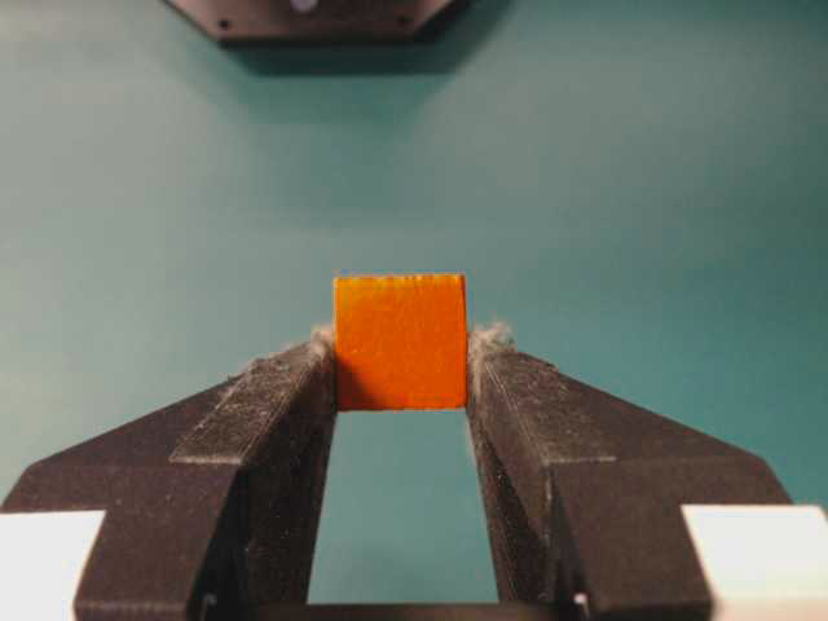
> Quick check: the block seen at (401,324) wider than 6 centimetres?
no
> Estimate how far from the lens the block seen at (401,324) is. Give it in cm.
about 16 centimetres
